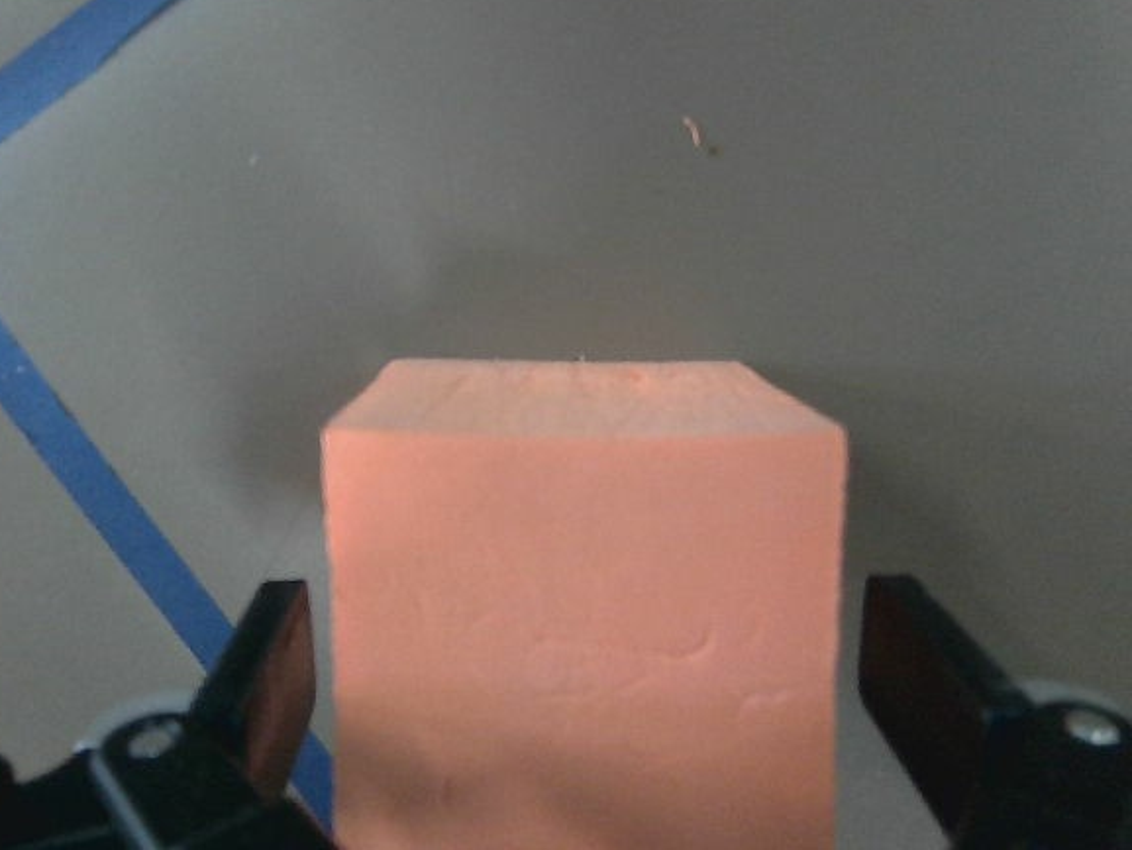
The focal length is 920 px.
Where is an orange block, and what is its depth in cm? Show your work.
Location: (585, 554)
Endpoints: (332, 605), (836, 605)
Apparent size = 836 - 332 = 504 px
Real size ≈ 6.0 cm
Distance from the camera = focal length * real size / apparent size = 920 * 6.0 / 504 = 11.0 cm
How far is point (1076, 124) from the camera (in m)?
0.159
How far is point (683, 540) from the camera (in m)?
0.108
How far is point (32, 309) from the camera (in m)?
0.167
